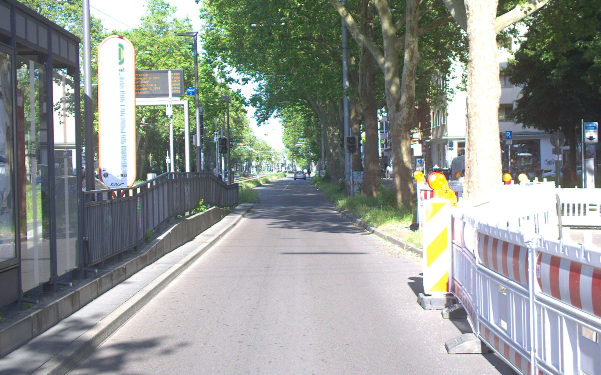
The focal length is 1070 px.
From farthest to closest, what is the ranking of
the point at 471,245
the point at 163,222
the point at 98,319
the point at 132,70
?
the point at 163,222 > the point at 132,70 > the point at 471,245 > the point at 98,319

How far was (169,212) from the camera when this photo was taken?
62.3ft

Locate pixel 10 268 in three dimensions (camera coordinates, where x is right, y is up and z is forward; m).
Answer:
(-2.34, -0.69, 8.69)

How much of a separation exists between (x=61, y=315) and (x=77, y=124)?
2.56m

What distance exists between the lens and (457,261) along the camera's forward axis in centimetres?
1225

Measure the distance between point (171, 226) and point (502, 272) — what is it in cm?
1191

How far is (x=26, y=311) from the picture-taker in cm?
916

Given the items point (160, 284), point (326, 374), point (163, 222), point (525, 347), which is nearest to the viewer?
point (525, 347)

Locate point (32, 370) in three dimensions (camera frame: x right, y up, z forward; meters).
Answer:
(-1.90, -1.32, 7.63)

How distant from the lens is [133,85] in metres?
15.8

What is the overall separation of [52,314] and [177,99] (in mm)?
16754

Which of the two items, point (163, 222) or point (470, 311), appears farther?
point (163, 222)

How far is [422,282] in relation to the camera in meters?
14.6

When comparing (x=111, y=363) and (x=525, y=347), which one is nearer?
(x=525, y=347)

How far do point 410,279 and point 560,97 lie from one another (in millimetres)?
46663

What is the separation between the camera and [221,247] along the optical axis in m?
21.3

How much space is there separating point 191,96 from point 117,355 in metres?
17.5

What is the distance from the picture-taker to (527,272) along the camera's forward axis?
7.12 meters

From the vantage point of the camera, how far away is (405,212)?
27825 millimetres

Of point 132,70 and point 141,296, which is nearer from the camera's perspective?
point 141,296

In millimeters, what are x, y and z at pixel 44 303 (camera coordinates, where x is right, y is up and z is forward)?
(-2179, -1022, 9197)

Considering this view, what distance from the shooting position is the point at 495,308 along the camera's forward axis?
335 inches

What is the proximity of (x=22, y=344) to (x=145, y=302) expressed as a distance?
3.23 m
